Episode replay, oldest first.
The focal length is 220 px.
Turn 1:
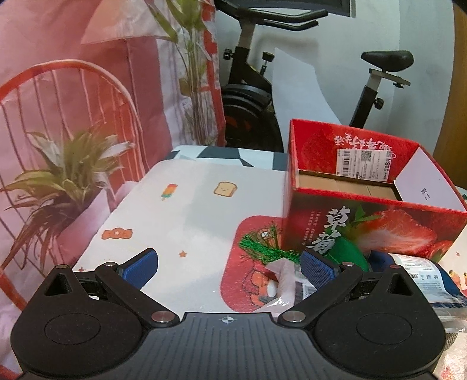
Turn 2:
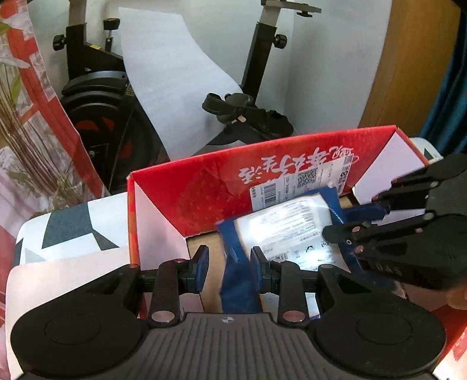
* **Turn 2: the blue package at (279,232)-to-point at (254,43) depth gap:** 393 millimetres.
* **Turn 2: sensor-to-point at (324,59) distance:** 686 millimetres.
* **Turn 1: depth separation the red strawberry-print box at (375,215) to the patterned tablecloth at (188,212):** 169 millimetres.
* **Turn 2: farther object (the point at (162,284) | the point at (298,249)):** The point at (298,249).
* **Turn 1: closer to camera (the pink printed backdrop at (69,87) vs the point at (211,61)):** The pink printed backdrop at (69,87).
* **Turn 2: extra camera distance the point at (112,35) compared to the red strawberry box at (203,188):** 257 millimetres.
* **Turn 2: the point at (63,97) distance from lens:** 511 millimetres.
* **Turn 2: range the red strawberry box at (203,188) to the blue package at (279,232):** 82 millimetres.
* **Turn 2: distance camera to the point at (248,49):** 820 millimetres.
